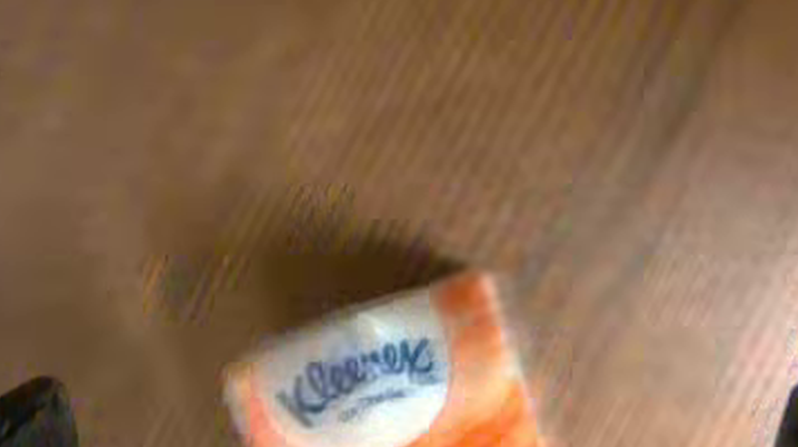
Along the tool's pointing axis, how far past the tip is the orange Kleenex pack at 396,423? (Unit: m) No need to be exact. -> Estimated 0.05 metres.
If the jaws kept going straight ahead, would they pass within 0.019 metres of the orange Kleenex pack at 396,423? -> no
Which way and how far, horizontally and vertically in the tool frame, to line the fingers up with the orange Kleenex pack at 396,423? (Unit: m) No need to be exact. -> The gripper should go 0.01 metres left and 0.05 metres down.
